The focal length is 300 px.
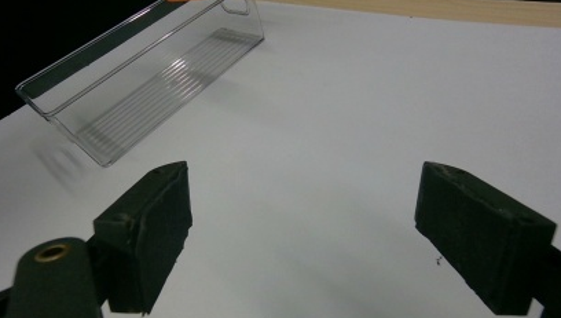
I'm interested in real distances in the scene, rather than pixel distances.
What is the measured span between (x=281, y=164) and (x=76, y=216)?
7.29 inches

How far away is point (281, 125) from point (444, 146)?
0.133m

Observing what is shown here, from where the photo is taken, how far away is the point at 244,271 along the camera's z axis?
0.192 meters

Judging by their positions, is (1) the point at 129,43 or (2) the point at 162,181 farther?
(1) the point at 129,43

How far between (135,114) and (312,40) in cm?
22.5

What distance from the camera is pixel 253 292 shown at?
0.182 m

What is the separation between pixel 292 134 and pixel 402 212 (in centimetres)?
11.3

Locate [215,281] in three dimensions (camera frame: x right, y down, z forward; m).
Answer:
(-0.042, 0.079, 0.192)

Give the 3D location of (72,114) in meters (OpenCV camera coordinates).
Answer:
(-0.182, -0.038, 0.257)

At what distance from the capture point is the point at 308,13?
41.1 centimetres

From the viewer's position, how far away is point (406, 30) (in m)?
0.329

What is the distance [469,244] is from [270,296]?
13.3cm

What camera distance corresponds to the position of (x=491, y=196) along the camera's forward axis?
0.235 feet

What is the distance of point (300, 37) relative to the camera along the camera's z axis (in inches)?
14.61

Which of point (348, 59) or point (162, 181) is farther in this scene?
point (348, 59)

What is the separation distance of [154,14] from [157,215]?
0.343 m

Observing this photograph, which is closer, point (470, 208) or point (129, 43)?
point (470, 208)

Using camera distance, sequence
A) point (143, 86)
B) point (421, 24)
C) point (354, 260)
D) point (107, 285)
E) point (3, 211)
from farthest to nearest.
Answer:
point (143, 86), point (421, 24), point (3, 211), point (354, 260), point (107, 285)

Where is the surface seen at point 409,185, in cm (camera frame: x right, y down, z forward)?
(8.8, 1.8, 20.6)

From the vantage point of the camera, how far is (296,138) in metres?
0.259

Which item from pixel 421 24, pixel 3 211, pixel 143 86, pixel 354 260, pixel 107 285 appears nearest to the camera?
pixel 107 285

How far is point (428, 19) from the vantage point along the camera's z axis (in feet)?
1.090

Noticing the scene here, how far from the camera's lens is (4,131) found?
38.4 cm
